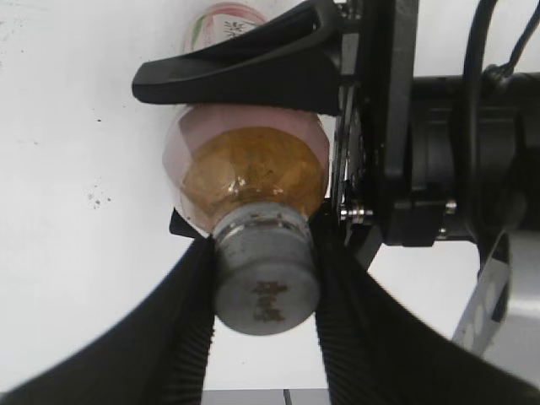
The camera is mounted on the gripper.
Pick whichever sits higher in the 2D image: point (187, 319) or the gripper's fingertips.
the gripper's fingertips

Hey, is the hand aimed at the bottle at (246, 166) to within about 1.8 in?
yes

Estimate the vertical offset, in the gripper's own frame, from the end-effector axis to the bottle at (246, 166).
1.0 in up

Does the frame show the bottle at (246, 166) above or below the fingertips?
above

